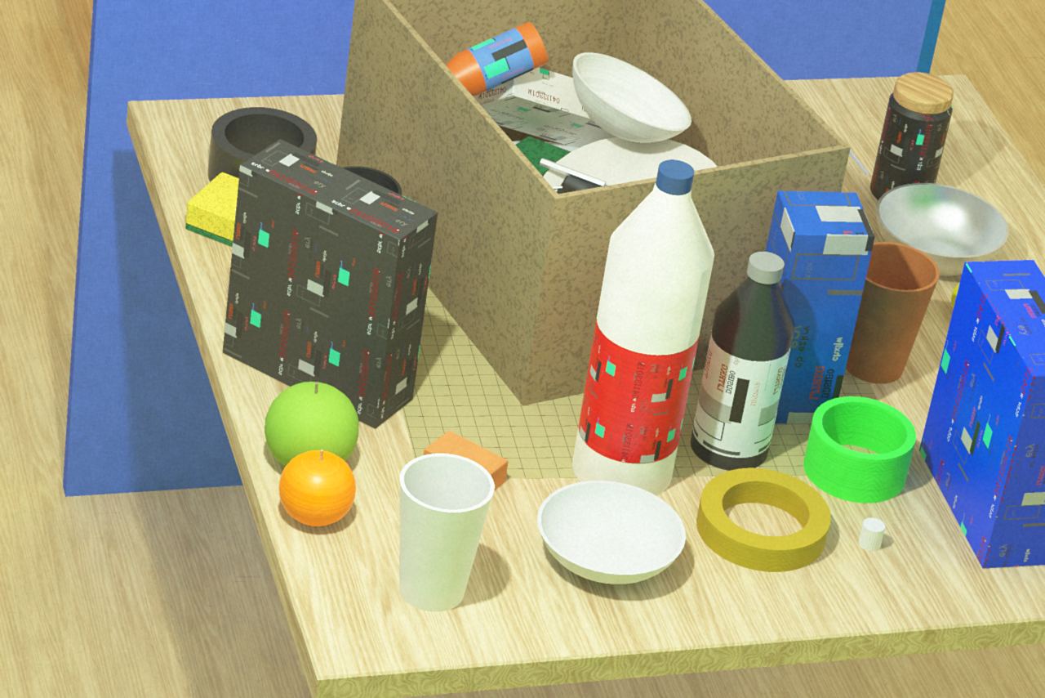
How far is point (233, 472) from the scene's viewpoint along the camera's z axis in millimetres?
3856

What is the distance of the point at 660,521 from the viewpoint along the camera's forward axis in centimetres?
288.6

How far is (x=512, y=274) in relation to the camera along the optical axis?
3005 mm

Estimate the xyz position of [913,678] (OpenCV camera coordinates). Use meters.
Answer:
(0.429, 0.362, 3.742)

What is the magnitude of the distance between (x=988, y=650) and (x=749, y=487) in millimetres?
937

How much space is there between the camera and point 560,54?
3.351 m

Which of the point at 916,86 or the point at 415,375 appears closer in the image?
the point at 415,375

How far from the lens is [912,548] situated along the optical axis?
2.936m

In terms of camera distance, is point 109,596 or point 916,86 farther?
point 109,596

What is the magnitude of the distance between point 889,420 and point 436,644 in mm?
507

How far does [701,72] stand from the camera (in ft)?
10.623

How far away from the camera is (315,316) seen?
295.5 centimetres

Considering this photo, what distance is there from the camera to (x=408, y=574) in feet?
9.086

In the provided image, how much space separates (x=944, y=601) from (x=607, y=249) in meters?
0.421

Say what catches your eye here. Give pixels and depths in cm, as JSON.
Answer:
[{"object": "jar", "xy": [913, 132], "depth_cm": 332.4}]

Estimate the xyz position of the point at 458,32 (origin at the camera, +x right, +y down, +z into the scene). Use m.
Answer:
(-0.062, -0.304, 3.274)

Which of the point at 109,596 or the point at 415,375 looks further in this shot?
the point at 109,596

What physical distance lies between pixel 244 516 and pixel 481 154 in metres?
0.925
